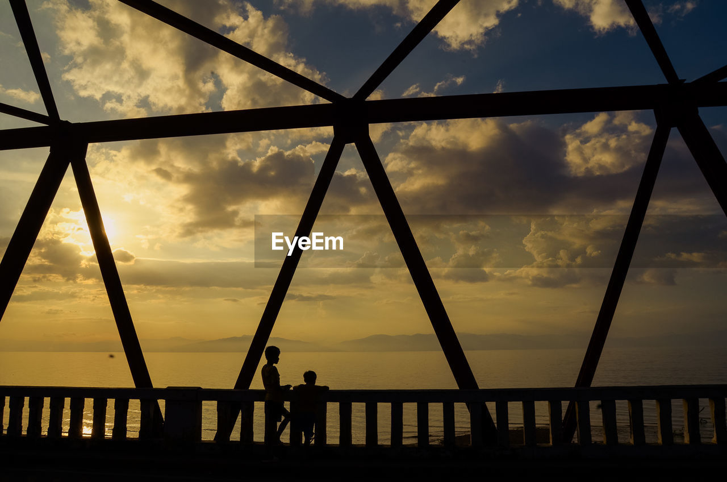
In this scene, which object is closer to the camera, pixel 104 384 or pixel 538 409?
pixel 538 409

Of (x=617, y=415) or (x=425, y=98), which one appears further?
(x=617, y=415)

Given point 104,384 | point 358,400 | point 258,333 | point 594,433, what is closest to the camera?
point 358,400

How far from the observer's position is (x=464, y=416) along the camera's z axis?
119ft

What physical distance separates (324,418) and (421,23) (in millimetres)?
5600

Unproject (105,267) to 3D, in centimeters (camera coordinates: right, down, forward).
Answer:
(-426, 44, 895)

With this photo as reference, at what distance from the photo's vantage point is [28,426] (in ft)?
24.0

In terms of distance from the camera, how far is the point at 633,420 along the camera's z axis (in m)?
6.51

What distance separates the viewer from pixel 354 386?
66.9 meters

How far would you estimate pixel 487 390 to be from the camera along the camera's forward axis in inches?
254

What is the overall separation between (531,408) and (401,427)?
1.53m

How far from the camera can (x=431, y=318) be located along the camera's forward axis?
753cm

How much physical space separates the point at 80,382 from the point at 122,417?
263 feet

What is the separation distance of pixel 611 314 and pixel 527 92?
3.41 meters

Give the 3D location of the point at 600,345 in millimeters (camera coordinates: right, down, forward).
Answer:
(3375, 1487, 7723)

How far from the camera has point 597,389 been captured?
20.9 ft

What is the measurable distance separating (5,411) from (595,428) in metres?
55.7

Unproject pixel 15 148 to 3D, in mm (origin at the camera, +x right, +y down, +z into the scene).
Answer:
(-6286, -1675, 9766)

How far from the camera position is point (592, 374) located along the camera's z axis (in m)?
7.66

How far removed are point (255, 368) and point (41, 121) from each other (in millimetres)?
5743

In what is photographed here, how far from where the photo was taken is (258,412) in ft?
147

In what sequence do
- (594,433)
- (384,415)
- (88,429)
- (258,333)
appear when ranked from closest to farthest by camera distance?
1. (258,333)
2. (594,433)
3. (88,429)
4. (384,415)

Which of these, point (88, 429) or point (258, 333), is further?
point (88, 429)
